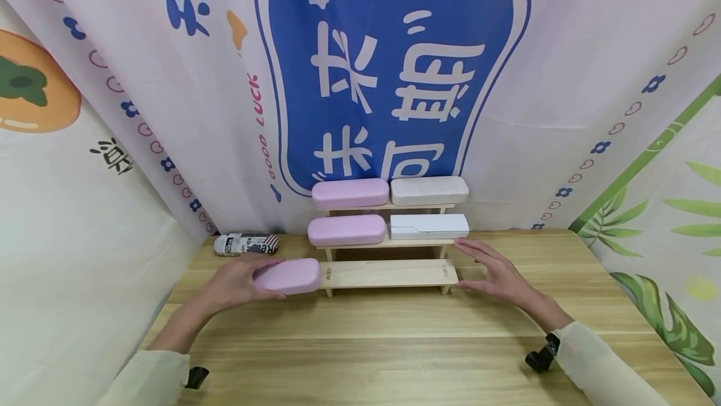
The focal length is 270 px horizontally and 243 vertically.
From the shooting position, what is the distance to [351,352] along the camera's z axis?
1.646ft

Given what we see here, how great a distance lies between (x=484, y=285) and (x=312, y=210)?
413 millimetres

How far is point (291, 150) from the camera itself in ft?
1.72

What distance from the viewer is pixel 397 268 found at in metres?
0.59

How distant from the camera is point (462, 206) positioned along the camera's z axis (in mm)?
656

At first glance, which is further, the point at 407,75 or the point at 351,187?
the point at 351,187

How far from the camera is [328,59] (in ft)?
1.39

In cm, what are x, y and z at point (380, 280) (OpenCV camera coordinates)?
(2.4, 17.9, 56.6)

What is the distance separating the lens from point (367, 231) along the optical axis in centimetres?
55.2

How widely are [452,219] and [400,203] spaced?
0.386 ft

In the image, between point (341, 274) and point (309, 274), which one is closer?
point (309, 274)

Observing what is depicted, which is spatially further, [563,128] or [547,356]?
[563,128]

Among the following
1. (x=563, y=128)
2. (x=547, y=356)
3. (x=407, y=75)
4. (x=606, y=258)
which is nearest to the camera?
(x=407, y=75)

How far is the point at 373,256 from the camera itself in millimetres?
715

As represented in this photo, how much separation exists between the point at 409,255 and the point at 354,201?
24.4cm

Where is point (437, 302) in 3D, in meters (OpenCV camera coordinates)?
(0.146, 0.235, 0.580)

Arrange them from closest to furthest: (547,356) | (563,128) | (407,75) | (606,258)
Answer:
(407,75)
(547,356)
(563,128)
(606,258)

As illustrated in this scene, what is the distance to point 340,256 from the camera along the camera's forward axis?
693 mm

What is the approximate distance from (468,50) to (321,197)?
1.204 ft

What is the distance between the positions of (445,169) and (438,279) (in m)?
0.26

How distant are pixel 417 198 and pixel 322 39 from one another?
0.35m

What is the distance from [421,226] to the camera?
559 mm

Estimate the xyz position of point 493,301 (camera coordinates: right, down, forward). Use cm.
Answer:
(26.5, 23.3, 57.8)
